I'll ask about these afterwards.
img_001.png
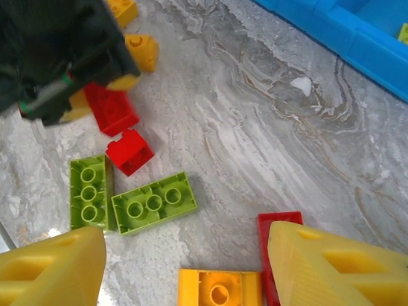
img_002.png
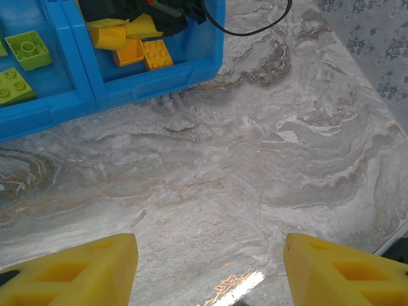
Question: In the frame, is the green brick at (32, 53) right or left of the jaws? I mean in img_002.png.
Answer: Left

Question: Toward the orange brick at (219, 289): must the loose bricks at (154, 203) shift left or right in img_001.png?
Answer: Right

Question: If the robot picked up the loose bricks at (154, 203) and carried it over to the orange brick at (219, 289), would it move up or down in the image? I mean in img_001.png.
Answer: Down

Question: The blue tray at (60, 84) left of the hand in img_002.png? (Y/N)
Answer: Y

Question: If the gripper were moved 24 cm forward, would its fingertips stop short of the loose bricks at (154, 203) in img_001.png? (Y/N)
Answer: N

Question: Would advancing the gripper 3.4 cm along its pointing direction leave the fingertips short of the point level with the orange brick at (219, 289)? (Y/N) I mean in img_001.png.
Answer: Y

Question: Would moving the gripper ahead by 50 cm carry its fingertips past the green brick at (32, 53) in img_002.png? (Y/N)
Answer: Y

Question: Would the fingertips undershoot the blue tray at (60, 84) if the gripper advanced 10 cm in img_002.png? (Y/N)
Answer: Y

